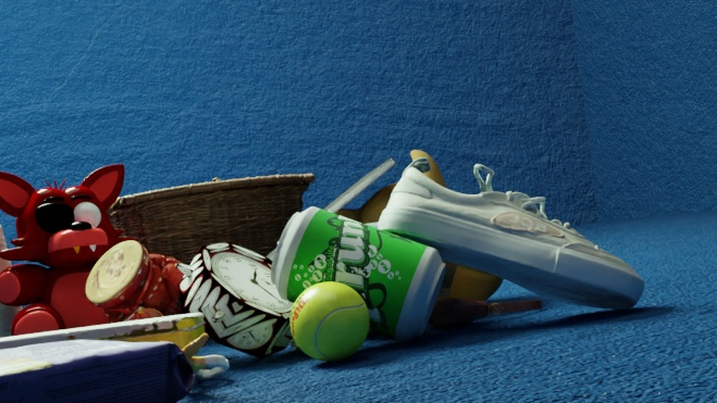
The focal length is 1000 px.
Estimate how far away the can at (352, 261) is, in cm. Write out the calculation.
Edge pixels: (277, 242), (435, 302)
Physical size: about 14.9 cm
Apparent size = sqrt((435 - 277)^2 + (302 - 242)^2) = 169 px
Depth = focal length * physical size / apparent size = 1000 * 14.9 / 169 = 88.2 cm
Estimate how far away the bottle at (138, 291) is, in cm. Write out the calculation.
Edge pixels: (87, 275), (206, 339)
Physical size: about 12.8 cm
Apparent size = sqrt((206 - 87)^2 + (339 - 275)^2) = 135 px
Depth = focal length * physical size / apparent size = 1000 * 12.8 / 135 = 94.8 cm
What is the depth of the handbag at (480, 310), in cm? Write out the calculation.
Edge pixels: (433, 308), (542, 308)
Physical size: about 10.6 cm
Apparent size = 542 - 433 = 109 px
Depth = focal length * physical size / apparent size = 1000 * 10.6 / 109 = 97.2 cm
